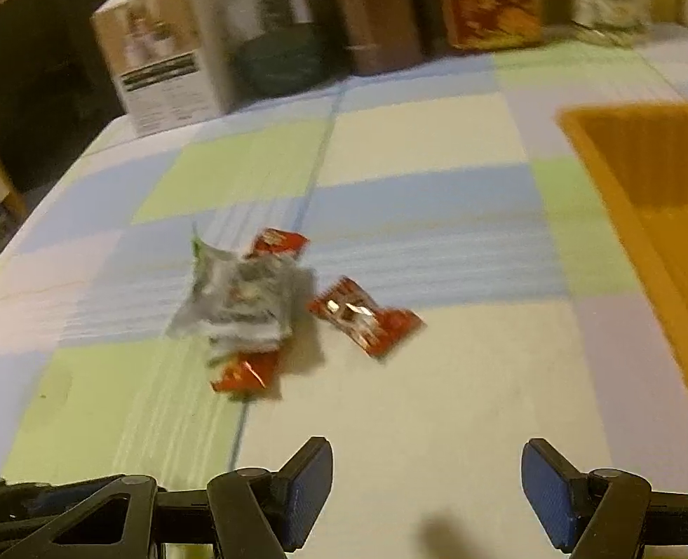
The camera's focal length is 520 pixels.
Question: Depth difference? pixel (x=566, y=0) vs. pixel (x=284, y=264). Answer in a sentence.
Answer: Seen from the camera, pixel (x=566, y=0) lies further off than pixel (x=284, y=264) by about 26 centimeters.

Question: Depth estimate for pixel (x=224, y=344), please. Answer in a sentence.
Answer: From the viewpoint of this photo, pixel (x=224, y=344) is 26 centimeters away.

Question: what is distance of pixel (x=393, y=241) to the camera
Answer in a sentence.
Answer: The distance from the camera to pixel (x=393, y=241) is 33 centimeters.

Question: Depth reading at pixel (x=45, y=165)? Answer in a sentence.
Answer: The image puts pixel (x=45, y=165) at a depth of 91 centimeters.

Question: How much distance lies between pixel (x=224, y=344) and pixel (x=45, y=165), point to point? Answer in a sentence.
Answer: Between pixel (x=224, y=344) and pixel (x=45, y=165), the distance is 88 centimeters.

